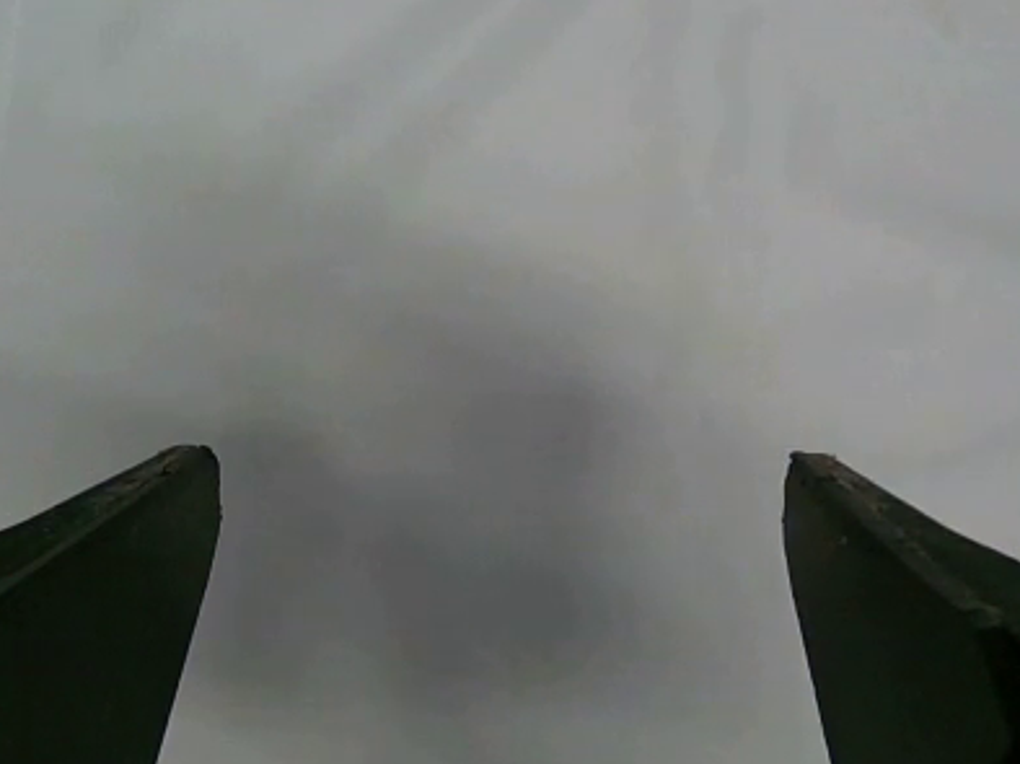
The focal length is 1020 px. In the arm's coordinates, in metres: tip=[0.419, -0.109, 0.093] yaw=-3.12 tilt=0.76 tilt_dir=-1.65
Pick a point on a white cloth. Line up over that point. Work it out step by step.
White cloth: pixel (503, 130)
Where the gripper would land: (478, 390)
Offset right in the picture ≈ 0.005 m
Offset up in the picture ≈ 0.056 m
Picture right, in the arm's axes = (cos(yaw), sin(yaw)) = (cos(-3.12), sin(-3.12)) = (-1.000, -0.022)
Picture up, in the arm's axes = (-sin(yaw), cos(yaw)) = (0.022, -1.000)
Move = offset right × picture right + offset up × picture up = 0.005 × (-1.000, -0.022) + 0.056 × (0.022, -1.000) = (-0.004, -0.056) m
Target = tip + move = (0.419, -0.109) + (-0.004, -0.056) = (0.415, -0.165) m
Length of the move = √((-0.004)² + (-0.056)²) = 0.056 m
Lined up before the move (within 0.02 m)? 0.056 ≥ 0.02, so no
